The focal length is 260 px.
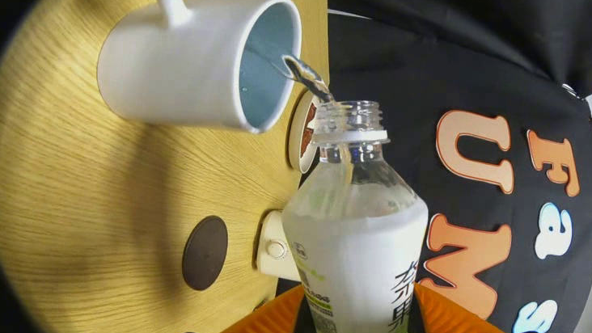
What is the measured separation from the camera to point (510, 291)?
1.811ft

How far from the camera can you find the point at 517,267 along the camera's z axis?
0.576 meters

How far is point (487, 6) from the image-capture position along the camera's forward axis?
62.1cm

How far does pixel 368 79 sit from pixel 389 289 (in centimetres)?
88.1

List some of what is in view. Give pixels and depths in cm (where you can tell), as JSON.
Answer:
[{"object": "bottle", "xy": [356, 253], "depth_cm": 7.8}, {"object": "dark round coaster", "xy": [205, 253]}, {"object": "wooden table", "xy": [81, 196]}, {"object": "white cup", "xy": [187, 63]}]

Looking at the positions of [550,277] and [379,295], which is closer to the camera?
[379,295]

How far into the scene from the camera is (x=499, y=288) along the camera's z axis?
1.838 feet

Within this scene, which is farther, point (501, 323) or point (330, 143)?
point (501, 323)

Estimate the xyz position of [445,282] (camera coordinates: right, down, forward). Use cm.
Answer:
(39.7, 37.9, 58.8)

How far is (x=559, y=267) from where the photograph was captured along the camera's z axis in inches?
21.77

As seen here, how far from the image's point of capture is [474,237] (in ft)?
2.043

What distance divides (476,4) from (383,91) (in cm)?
57.7

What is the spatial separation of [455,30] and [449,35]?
4.3cm

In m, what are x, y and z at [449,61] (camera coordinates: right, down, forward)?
(0.576, -0.493, 0.847)

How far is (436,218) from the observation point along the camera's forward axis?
25.78 inches

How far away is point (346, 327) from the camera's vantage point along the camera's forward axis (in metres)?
0.091

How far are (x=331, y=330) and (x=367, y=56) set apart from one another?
3.232 ft

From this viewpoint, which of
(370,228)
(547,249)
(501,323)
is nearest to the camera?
(370,228)
